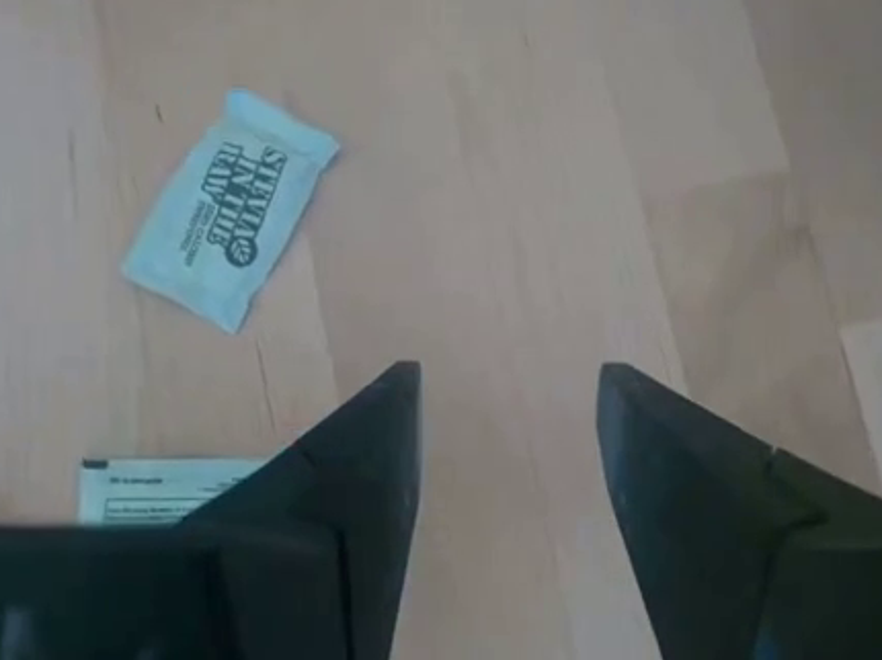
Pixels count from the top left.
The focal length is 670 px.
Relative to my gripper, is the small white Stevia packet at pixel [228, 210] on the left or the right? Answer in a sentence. Horizontally, the small white Stevia packet at pixel [228, 210] is offset from the gripper to the left.
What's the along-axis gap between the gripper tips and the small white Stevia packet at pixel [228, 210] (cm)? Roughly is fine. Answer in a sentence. Projected onto the approach axis, the distance from the fingertips to the small white Stevia packet at pixel [228, 210] comes to 8 centimetres.
